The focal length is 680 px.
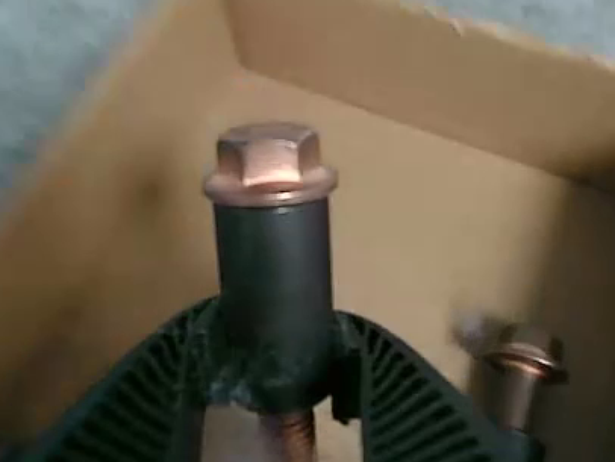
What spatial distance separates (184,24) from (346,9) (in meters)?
0.046

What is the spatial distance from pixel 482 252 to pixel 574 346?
0.116 feet

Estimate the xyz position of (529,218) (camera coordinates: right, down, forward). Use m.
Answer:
(0.067, -0.004, 0.205)

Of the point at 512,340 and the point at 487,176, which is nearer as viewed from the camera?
the point at 512,340

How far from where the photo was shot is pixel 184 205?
210mm

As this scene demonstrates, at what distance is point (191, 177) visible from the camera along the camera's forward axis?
0.700 feet

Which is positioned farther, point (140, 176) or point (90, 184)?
point (140, 176)

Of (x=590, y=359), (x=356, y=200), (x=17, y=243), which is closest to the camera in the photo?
(x=17, y=243)

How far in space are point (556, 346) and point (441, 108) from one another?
0.077 m

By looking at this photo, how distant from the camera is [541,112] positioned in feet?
0.627

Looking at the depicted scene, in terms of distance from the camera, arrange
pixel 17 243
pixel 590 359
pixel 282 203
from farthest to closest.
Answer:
pixel 590 359 > pixel 17 243 > pixel 282 203

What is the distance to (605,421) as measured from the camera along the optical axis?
178 mm

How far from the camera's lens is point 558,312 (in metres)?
0.191

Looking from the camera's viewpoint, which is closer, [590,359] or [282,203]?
[282,203]

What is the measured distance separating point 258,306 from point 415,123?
128mm

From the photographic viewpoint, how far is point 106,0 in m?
0.257

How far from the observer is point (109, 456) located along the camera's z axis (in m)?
0.088

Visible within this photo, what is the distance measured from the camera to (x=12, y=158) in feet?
0.741

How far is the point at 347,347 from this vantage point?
11.6cm

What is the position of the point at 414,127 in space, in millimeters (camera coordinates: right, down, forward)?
(35, -34, 221)

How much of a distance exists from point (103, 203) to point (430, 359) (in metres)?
0.099

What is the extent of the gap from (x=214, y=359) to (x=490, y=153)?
0.135 meters

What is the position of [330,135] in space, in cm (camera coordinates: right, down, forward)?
(0.8, -3.1, 22.1)
